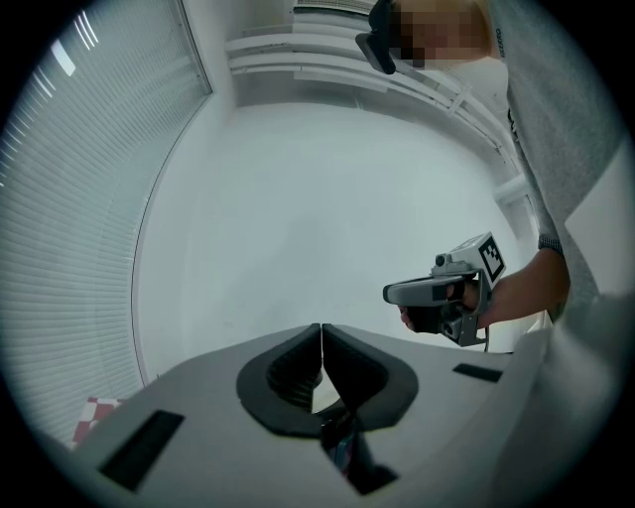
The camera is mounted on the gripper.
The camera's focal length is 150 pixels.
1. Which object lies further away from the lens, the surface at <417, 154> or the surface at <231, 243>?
surface at <417, 154>
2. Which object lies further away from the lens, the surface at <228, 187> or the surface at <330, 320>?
surface at <228, 187>
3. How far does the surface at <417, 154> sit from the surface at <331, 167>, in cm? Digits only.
76.7
